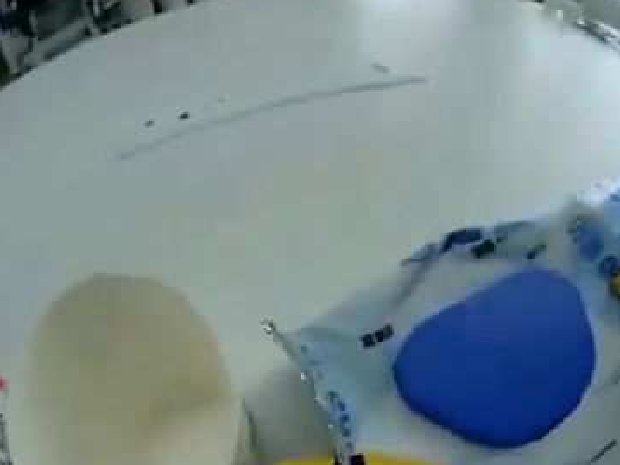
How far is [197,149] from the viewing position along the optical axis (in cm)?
26.8

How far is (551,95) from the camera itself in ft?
1.14

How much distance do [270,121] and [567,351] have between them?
0.848 ft

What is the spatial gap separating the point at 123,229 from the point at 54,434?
0.17 meters

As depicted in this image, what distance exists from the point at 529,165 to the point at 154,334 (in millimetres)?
278

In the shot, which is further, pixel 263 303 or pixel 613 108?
pixel 613 108

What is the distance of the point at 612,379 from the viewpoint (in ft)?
0.42

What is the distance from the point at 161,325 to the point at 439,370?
111mm

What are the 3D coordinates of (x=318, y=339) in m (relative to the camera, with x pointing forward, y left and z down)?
(0.148, -0.003, 0.044)

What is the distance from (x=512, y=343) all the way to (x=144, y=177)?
0.26 meters

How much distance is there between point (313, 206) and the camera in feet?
0.72

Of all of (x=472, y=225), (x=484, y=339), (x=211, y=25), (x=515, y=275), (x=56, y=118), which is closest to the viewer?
(x=484, y=339)

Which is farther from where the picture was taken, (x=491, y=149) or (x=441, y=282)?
(x=491, y=149)

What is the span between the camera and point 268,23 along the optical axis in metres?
0.49

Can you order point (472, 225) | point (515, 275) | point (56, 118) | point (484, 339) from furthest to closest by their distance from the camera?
point (56, 118), point (472, 225), point (515, 275), point (484, 339)

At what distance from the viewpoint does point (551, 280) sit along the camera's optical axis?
16.5 cm

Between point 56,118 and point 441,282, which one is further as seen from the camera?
point 56,118

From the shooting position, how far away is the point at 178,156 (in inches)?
10.39

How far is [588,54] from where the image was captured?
0.54m

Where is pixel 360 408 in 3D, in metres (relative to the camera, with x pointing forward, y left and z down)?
(0.132, -0.020, 0.069)

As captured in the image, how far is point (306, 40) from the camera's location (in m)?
0.42

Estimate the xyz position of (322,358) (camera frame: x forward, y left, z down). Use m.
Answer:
(0.142, -0.005, 0.051)

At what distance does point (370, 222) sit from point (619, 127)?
15.20 inches
